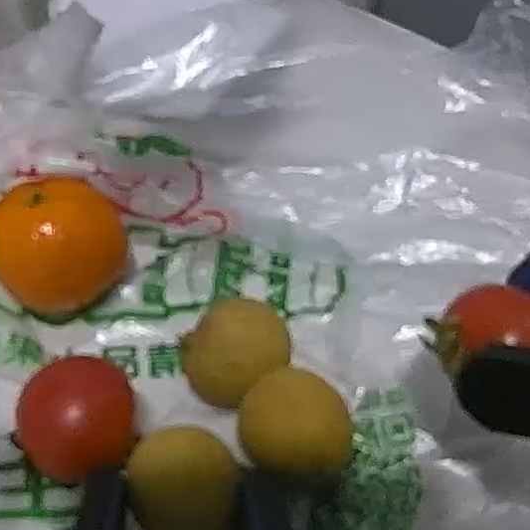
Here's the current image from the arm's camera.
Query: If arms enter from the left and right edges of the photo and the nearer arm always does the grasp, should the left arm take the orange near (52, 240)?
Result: yes
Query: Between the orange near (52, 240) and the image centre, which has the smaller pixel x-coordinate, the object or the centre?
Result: the object
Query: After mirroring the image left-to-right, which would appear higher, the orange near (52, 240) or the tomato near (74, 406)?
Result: the orange
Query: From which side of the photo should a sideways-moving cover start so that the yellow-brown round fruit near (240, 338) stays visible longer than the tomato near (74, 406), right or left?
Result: left
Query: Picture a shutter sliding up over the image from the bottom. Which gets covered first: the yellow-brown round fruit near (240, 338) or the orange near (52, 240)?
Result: the yellow-brown round fruit
